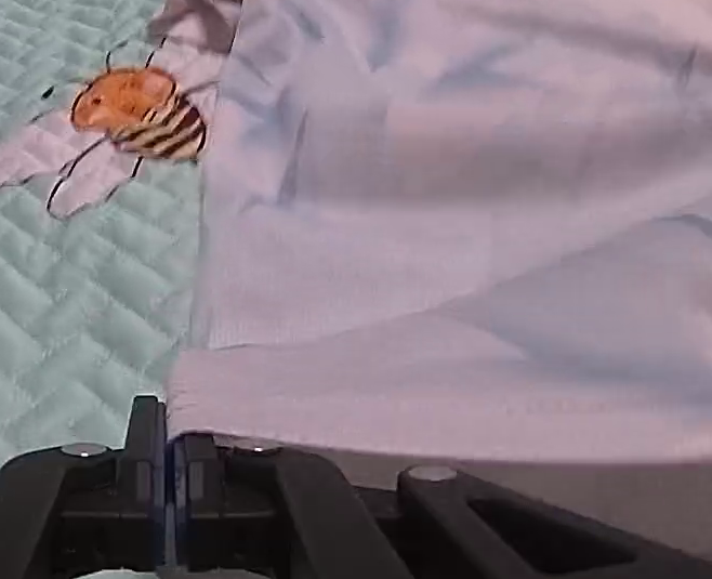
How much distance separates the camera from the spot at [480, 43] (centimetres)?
34cm from the camera.

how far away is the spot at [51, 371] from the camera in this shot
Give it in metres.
Looks like 0.24m.

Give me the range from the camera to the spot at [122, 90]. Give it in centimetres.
About 35cm.

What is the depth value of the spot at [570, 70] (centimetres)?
The camera is 32cm from the spot at [570, 70].

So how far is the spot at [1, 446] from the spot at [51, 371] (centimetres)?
Approximately 3cm.

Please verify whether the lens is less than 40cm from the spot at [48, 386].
yes

